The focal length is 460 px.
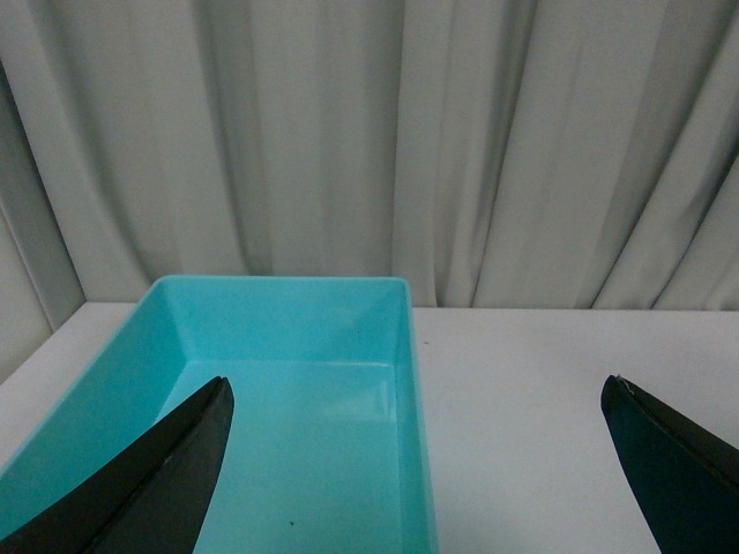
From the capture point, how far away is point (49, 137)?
1.486ft

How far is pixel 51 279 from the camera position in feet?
1.739

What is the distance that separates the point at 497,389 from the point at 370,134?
288 millimetres

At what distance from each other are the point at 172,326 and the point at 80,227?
18.3cm

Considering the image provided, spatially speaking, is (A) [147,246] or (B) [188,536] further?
(A) [147,246]

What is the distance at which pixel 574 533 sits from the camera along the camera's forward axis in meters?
0.338

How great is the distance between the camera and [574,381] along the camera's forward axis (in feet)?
1.573

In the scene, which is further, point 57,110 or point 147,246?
point 147,246

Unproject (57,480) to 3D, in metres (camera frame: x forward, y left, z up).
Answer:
(0.295, 0.201, -0.127)

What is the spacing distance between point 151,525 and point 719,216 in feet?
2.047

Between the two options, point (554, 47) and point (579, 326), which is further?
point (579, 326)

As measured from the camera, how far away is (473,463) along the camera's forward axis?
39.0 centimetres

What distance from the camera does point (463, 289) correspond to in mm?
575

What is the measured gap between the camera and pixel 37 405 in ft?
1.448

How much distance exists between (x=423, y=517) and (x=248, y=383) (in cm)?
26.2

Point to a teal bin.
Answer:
(407, 347)

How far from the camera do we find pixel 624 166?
495 millimetres

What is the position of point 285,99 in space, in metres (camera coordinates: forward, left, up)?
(0.435, 0.079, 0.174)
